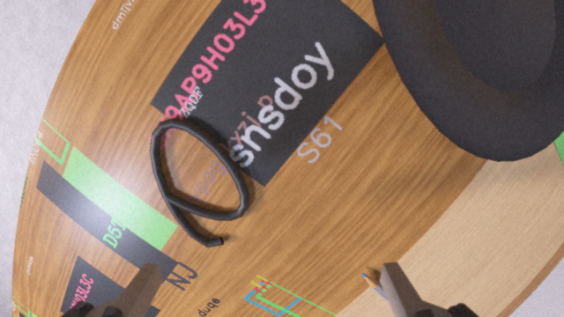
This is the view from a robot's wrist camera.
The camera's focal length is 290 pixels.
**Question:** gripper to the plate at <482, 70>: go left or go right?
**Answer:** It's right for the plate.

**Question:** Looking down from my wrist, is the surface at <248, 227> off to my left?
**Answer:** yes

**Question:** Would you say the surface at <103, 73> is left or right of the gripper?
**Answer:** Left.

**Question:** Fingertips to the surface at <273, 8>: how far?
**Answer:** Close to 13.9 cm.

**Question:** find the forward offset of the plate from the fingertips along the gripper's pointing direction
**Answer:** 6.7 cm in the pointing direction.

